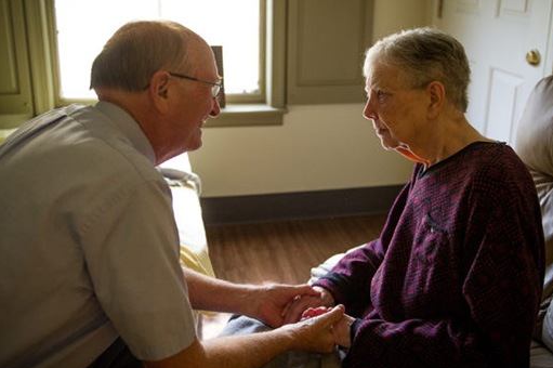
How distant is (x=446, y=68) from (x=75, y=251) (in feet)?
2.78

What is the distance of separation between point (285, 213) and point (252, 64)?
2.99 ft

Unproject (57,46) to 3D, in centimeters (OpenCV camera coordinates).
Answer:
(-118, -75, 302)

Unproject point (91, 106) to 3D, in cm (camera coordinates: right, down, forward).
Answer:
(-38, -16, 116)

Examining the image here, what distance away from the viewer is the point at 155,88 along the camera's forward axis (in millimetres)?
1120

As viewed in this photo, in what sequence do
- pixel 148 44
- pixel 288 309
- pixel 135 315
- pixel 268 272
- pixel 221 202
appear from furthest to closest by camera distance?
pixel 221 202
pixel 268 272
pixel 288 309
pixel 148 44
pixel 135 315

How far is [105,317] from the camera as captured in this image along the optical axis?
1065 millimetres

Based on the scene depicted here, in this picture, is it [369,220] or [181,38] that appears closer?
[181,38]

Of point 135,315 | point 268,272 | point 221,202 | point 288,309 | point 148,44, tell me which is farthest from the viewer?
point 221,202

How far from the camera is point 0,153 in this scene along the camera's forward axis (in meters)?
1.06

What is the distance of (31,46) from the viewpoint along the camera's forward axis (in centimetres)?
288

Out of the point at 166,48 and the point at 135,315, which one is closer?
the point at 135,315

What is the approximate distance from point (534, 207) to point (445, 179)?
187 millimetres

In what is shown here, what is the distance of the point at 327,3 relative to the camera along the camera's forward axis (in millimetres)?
3119

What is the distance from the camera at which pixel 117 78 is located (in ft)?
3.66

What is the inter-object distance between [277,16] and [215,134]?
2.43ft

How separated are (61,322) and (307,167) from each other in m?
2.50

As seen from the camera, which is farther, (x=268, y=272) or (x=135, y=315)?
(x=268, y=272)

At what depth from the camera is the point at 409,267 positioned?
4.22 feet

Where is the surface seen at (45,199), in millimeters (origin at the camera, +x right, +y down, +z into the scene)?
(-385, 26, 942)

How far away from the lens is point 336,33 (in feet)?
10.4

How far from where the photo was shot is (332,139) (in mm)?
3382

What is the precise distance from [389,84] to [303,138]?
206 cm
